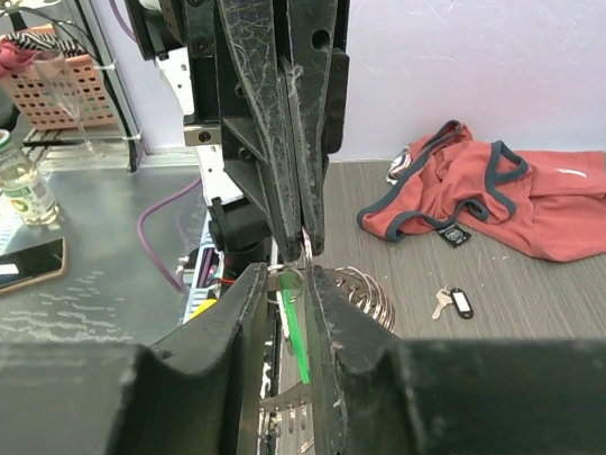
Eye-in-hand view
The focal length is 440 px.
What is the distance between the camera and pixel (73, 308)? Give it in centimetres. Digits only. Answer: 63.6
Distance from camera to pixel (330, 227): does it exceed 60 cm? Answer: Yes.
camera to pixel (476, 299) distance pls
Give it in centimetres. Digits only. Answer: 61.7
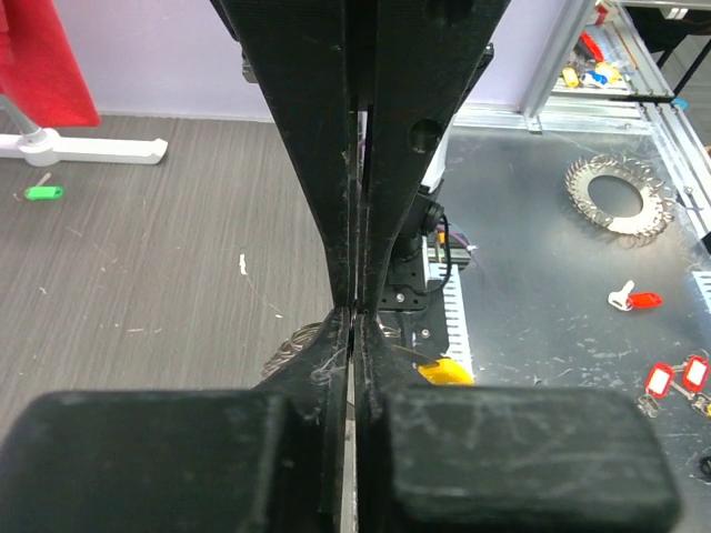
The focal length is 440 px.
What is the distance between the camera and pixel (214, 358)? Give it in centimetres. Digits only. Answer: 50.6
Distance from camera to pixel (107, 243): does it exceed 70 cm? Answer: No.
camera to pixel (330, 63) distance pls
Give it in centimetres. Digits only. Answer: 8.5
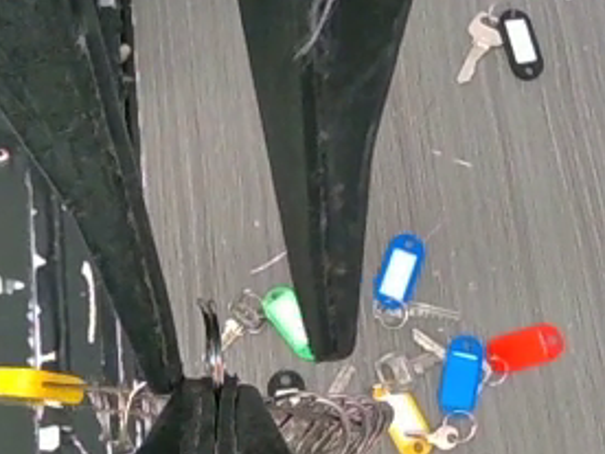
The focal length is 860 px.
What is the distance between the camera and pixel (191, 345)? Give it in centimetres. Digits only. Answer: 50.5
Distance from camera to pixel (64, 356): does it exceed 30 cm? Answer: Yes.
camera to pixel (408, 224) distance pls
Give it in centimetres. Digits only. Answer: 53.7
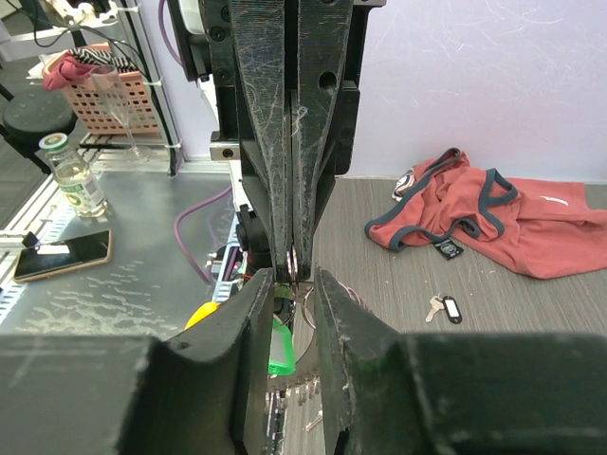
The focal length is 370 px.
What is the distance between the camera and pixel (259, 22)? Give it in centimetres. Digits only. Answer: 14.2
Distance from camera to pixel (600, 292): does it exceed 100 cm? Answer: No.
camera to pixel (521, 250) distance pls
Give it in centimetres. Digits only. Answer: 63.6
